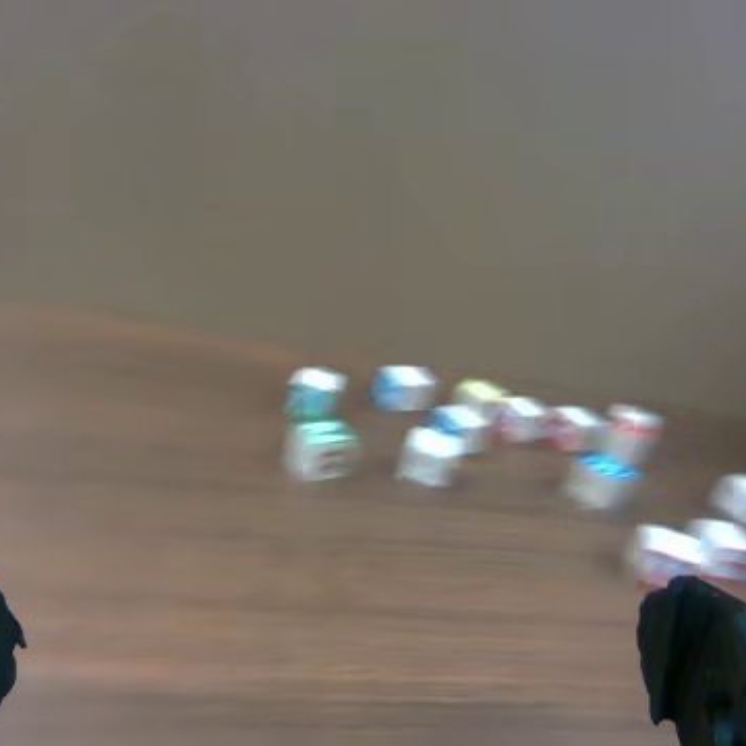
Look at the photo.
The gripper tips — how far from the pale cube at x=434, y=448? Approximately 39.0 cm.
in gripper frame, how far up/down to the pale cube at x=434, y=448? Down by 18.5 cm.
